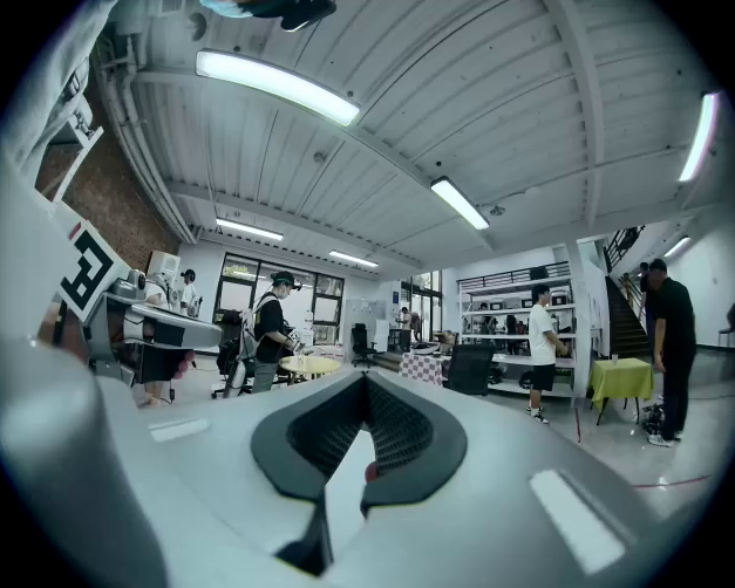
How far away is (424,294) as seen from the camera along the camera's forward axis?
6.25 metres

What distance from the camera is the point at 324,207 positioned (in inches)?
106.50

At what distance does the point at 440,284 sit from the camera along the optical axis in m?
6.40

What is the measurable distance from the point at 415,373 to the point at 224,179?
3865 mm

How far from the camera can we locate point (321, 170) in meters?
1.91

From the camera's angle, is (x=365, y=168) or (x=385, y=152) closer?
(x=385, y=152)

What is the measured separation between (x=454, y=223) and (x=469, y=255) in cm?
137.5

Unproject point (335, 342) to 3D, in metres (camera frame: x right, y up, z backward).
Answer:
(-1.025, -1.581, -5.600)

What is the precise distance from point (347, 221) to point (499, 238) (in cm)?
307.9

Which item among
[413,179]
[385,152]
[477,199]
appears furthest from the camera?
[477,199]

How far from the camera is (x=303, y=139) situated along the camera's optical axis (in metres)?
1.46

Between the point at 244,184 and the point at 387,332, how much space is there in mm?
5366

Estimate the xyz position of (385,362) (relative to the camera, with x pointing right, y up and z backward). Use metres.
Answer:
(0.489, -1.916, -4.760)

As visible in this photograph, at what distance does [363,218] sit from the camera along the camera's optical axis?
2.95 m

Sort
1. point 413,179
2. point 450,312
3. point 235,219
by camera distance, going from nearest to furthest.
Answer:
point 413,179, point 235,219, point 450,312

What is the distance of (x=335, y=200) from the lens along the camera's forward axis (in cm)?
251.1

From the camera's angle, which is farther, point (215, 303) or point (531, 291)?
point (215, 303)

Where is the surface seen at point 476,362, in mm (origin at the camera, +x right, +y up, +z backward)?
(1213, -769, -1731)

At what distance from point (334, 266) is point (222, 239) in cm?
327.9

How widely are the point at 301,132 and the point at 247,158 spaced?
33.16 inches

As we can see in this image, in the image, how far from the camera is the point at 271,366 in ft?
4.46

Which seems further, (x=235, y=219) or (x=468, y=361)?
(x=235, y=219)

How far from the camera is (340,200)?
2517 millimetres
